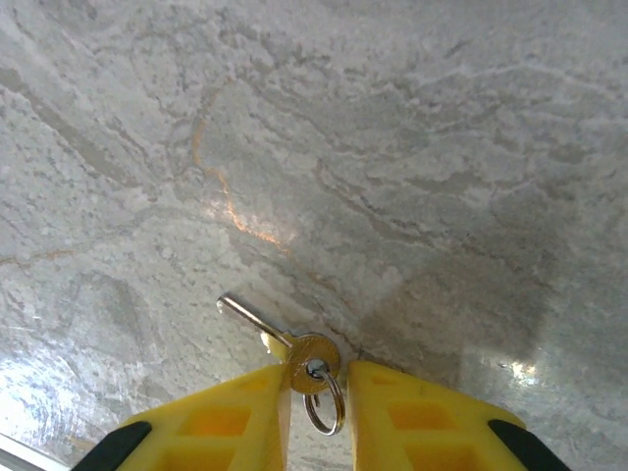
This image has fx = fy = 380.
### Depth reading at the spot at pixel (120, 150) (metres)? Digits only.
0.090

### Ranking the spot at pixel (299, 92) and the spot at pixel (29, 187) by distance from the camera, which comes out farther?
spot at pixel (29, 187)

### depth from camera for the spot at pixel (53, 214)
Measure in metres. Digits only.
0.102

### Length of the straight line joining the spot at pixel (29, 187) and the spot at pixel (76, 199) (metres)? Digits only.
0.015

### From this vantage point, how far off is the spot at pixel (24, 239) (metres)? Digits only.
0.108

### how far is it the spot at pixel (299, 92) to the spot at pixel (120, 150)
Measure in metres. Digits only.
0.046

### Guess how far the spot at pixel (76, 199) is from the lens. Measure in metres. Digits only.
0.098

